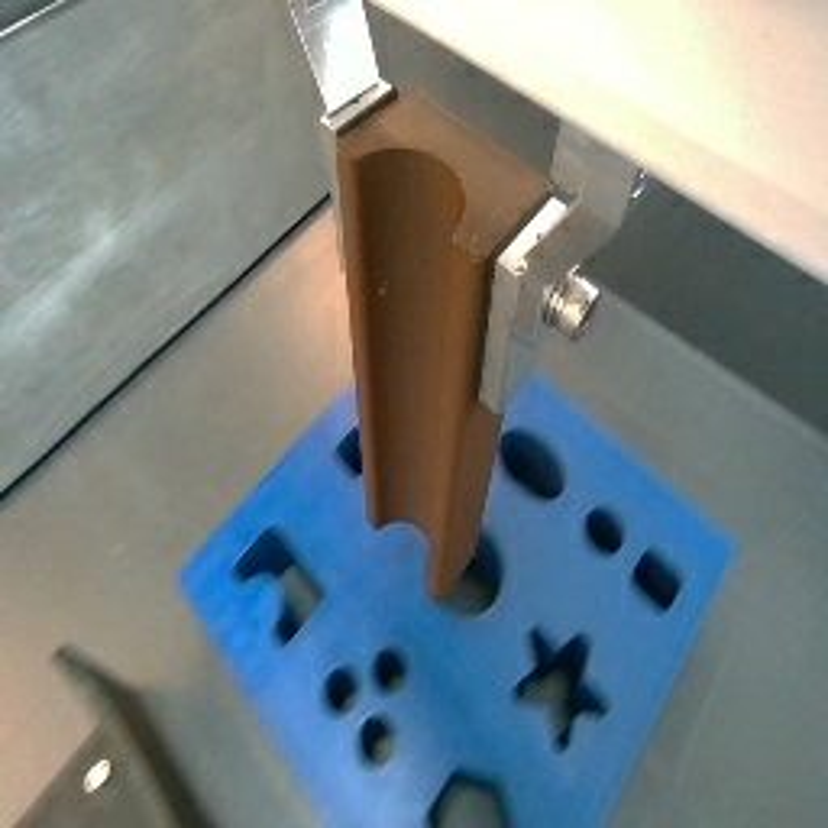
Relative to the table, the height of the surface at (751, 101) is 28.3 cm.
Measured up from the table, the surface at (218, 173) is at 4.7 cm.
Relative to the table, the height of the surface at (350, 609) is 5.0 cm.
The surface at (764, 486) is 0.0 cm above the table.
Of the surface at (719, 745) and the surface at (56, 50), the surface at (56, 50) is higher.
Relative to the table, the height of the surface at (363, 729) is 4.6 cm.
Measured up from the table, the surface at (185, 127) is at 7.3 cm.
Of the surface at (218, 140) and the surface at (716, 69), the surface at (218, 140) is lower.
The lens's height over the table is 32.0 cm.
